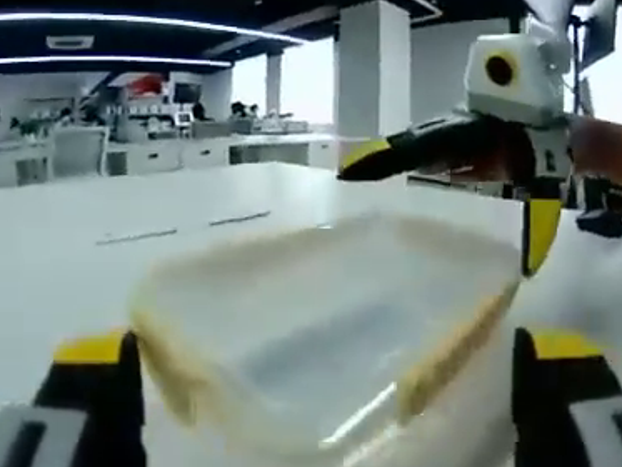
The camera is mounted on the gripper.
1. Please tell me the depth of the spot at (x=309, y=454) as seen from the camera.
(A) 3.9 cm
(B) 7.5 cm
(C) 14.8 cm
C
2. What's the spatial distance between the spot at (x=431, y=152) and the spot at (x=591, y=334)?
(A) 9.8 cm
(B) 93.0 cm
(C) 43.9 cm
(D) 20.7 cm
D
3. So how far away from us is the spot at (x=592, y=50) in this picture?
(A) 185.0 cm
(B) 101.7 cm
B
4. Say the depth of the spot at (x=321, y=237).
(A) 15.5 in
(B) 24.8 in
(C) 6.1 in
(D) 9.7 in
D
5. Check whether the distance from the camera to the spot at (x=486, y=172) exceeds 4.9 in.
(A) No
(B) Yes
B
